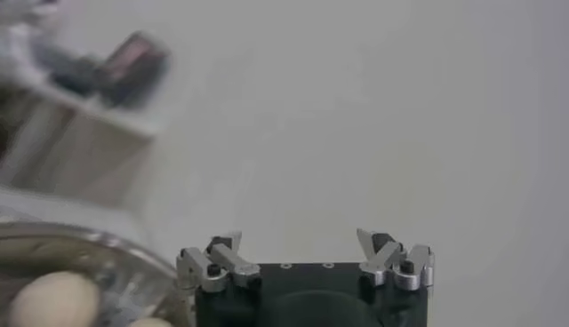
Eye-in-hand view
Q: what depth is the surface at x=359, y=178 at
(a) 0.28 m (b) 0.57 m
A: b
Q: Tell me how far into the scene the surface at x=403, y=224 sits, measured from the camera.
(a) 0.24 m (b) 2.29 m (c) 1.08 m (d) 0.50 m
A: d
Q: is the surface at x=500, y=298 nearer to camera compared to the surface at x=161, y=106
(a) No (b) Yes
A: b
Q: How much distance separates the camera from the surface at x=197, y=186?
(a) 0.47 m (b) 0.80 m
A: b
